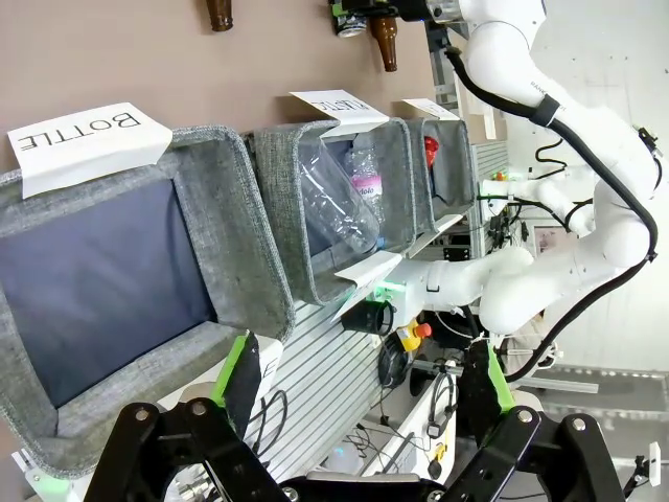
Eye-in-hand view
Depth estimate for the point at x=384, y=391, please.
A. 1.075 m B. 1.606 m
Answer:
A. 1.075 m
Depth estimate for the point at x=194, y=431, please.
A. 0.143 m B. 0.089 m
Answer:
B. 0.089 m
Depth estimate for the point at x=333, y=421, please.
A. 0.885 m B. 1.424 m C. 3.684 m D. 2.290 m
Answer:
A. 0.885 m
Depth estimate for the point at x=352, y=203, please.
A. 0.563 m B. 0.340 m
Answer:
A. 0.563 m
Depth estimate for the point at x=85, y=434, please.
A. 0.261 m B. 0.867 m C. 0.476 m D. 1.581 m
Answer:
A. 0.261 m
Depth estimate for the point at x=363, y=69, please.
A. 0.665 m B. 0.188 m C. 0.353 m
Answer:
A. 0.665 m
